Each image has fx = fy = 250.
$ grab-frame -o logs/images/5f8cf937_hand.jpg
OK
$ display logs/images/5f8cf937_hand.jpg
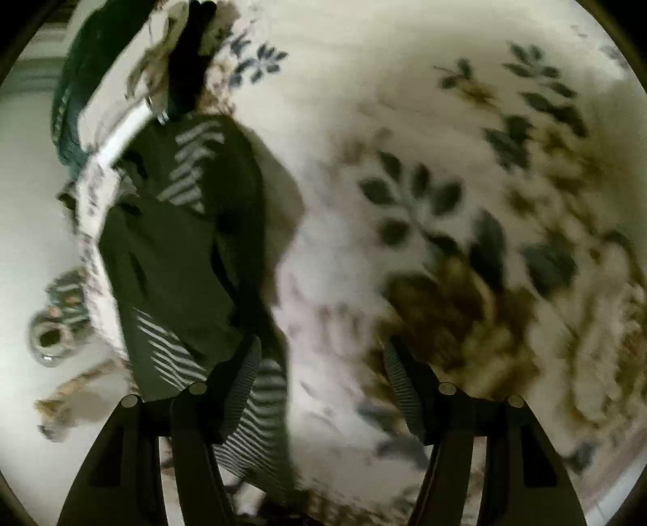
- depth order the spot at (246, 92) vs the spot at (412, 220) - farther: The spot at (246, 92).
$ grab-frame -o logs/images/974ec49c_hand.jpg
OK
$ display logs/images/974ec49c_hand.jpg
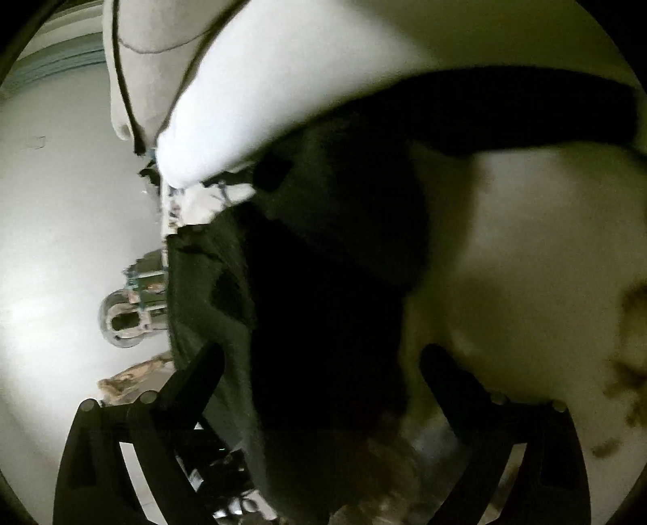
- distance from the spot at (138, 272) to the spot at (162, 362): 81.3 cm.
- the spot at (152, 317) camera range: 156.0 cm.
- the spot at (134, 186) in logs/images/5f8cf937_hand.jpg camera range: 30.7 cm.
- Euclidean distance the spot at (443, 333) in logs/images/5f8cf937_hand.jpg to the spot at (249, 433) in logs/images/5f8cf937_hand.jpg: 25.0 cm.
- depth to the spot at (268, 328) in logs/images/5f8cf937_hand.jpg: 22.5 cm.
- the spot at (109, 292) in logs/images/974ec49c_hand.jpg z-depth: 143.2 cm.
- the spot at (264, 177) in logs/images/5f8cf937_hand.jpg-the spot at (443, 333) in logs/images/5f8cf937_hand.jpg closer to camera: The spot at (443, 333) in logs/images/5f8cf937_hand.jpg.
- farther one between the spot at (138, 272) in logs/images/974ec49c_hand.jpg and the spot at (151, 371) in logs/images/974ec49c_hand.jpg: The spot at (151, 371) in logs/images/974ec49c_hand.jpg.
